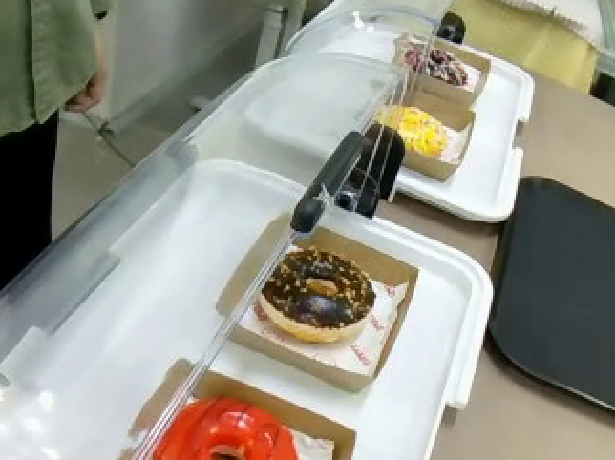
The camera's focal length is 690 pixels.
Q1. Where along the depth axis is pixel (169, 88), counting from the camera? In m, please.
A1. About 2.495m.

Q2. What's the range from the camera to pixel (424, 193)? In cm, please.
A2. About 71.3cm.

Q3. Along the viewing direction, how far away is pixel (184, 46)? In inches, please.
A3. About 97.6in.

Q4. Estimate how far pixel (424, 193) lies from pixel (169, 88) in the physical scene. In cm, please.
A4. About 195.1cm.

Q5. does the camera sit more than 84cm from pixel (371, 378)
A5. No.

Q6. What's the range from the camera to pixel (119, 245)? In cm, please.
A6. About 54.1cm.

